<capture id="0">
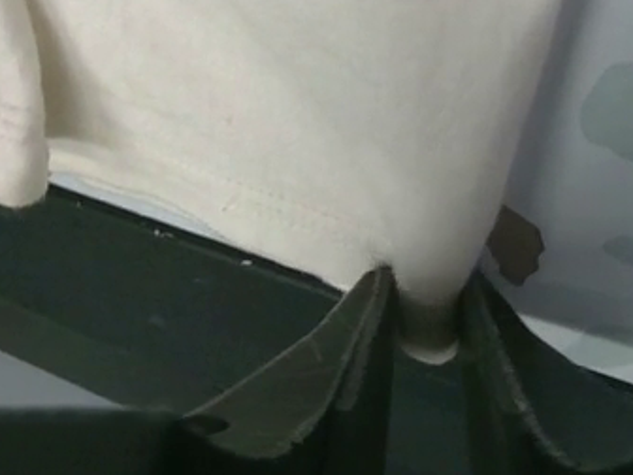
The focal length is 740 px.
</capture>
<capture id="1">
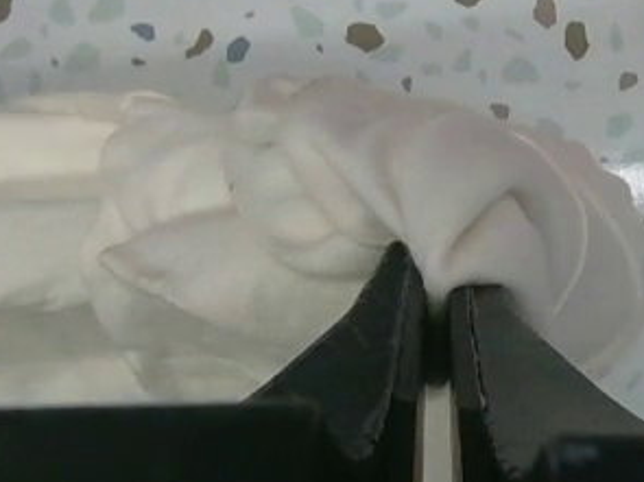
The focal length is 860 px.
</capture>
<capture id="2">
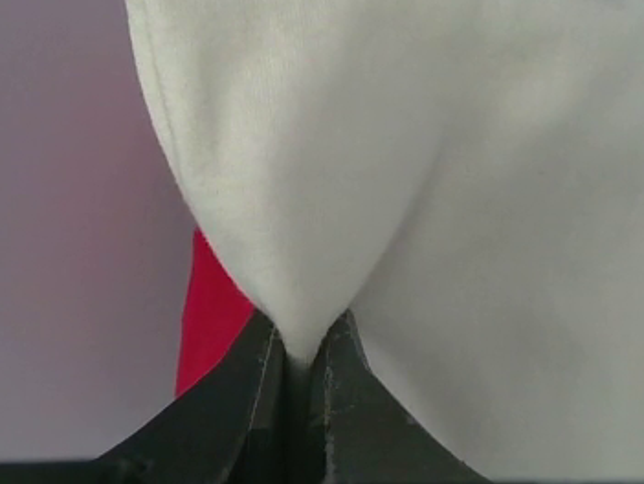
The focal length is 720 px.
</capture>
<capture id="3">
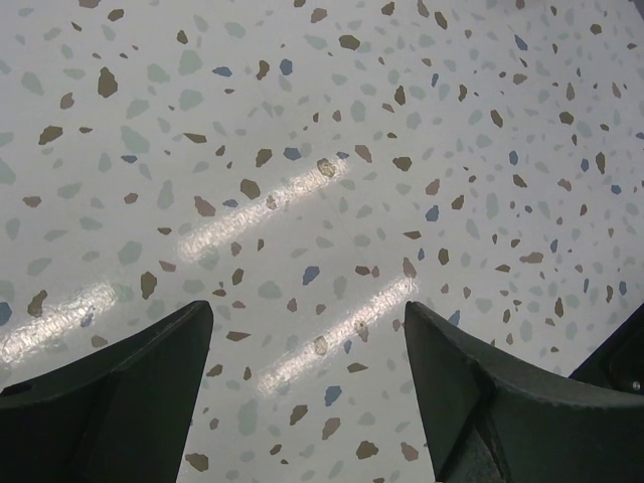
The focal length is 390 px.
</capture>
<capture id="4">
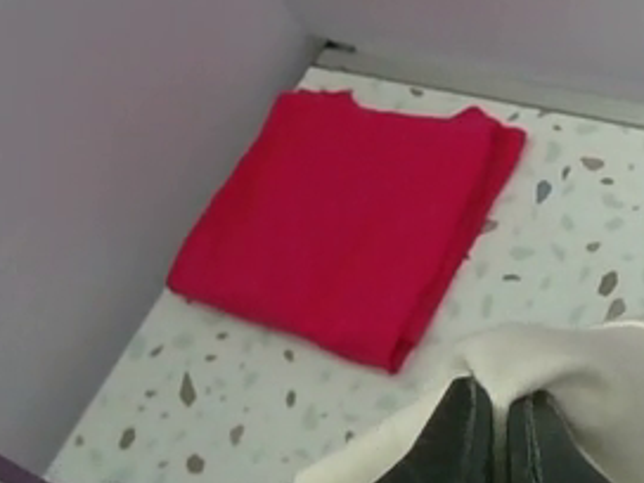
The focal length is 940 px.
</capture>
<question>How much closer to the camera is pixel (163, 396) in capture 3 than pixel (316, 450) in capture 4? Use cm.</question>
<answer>58.4 centimetres</answer>
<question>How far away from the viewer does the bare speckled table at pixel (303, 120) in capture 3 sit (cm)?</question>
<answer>35.2 centimetres</answer>
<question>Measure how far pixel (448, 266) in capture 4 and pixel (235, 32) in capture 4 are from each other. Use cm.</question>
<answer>33.5 centimetres</answer>
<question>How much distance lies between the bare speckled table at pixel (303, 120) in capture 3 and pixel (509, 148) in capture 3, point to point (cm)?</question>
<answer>22.5 centimetres</answer>
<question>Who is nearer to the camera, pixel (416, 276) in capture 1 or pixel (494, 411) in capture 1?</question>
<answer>pixel (494, 411) in capture 1</answer>
